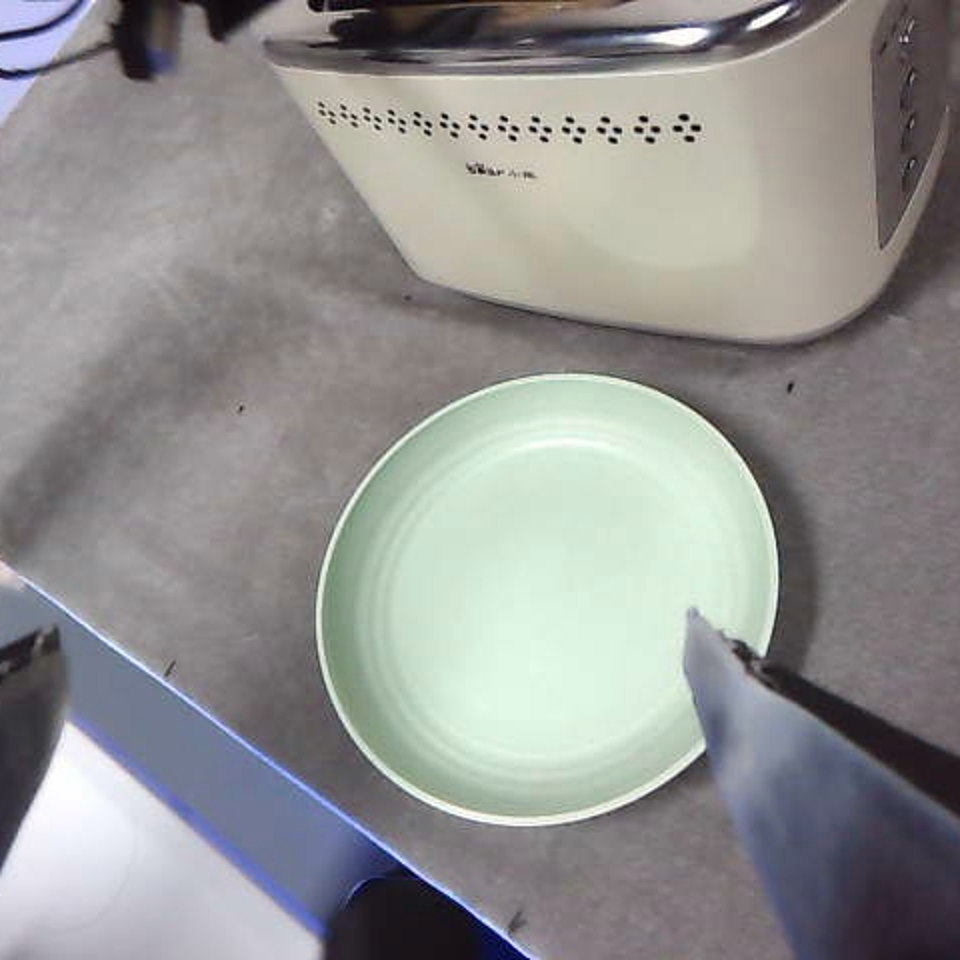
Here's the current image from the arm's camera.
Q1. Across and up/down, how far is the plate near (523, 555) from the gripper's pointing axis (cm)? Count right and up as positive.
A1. (6.4, -11.1)

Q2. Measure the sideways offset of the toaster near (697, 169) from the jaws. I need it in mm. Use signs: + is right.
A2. 108

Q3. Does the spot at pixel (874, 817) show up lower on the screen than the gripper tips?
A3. yes

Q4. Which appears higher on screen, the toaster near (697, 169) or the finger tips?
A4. the toaster near (697, 169)

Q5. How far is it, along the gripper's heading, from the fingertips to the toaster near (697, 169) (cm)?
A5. 21.4

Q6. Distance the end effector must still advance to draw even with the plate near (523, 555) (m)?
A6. 0.258

